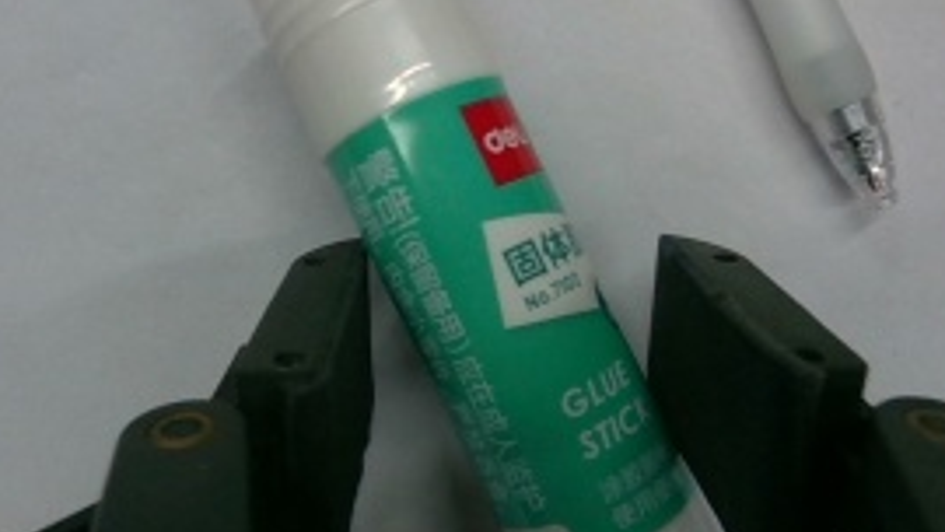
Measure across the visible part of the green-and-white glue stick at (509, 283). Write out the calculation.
Real span ≈ 2.2 cm
Endpoints: (410, 332), (583, 248)
Apparent span = √((583 − 410)² + (332 − 248)²) = 192 px
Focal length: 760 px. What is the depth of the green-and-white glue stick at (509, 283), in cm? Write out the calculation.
Depth = focal length × real span ÷ apparent span = 760 × 2.2 ÷ 192 = 8.7 cm
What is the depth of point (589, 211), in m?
0.112
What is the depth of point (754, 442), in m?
0.070
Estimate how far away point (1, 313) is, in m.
0.104
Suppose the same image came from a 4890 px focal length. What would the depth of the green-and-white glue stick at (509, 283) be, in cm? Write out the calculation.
Depth = focal length × real span ÷ apparent span = 4890 × 2.2 ÷ 192 = 56.0 cm
